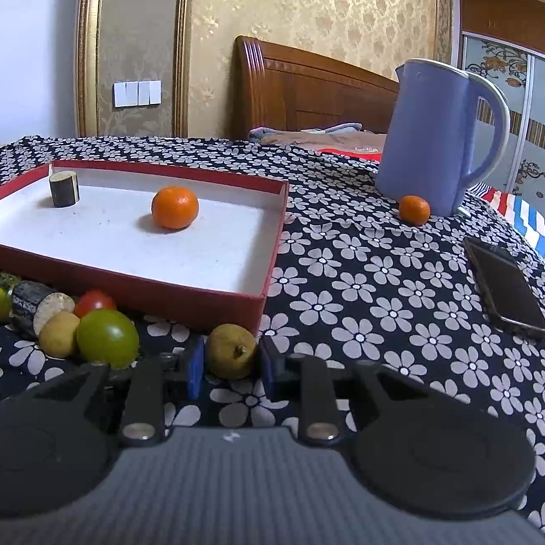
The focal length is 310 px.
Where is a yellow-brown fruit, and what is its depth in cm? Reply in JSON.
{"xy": [232, 351], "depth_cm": 13.4}
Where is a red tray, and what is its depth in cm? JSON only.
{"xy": [173, 294], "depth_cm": 17.3}
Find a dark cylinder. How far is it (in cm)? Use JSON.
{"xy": [64, 189], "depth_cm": 30.6}
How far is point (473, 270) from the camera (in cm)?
25.9
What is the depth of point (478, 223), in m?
0.386
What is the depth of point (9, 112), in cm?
78.7
